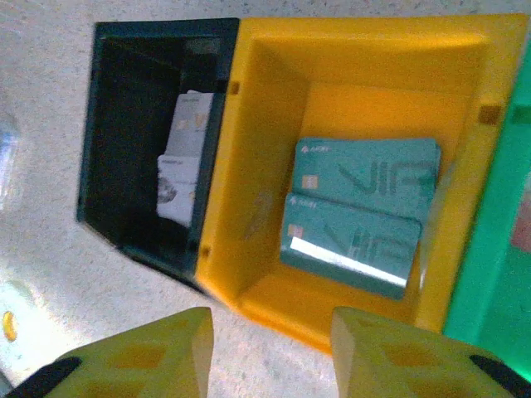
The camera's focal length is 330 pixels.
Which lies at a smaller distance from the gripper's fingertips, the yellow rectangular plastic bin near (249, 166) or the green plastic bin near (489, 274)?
green plastic bin

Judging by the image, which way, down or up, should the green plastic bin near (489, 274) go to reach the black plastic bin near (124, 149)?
up

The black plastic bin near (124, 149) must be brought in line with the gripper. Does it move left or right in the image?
right

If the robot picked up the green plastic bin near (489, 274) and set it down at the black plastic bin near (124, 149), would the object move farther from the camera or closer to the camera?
farther

